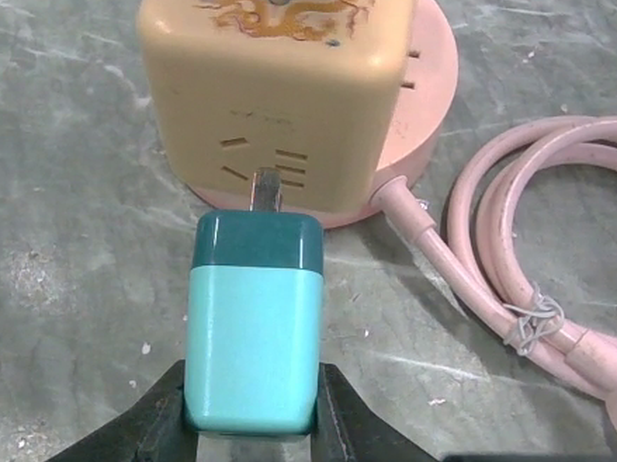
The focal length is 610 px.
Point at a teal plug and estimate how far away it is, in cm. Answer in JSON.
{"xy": [253, 332], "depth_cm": 11.7}
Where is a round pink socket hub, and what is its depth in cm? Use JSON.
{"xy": [432, 72], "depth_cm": 19.3}
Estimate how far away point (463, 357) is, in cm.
19.0
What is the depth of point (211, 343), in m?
0.12
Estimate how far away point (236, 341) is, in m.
0.12
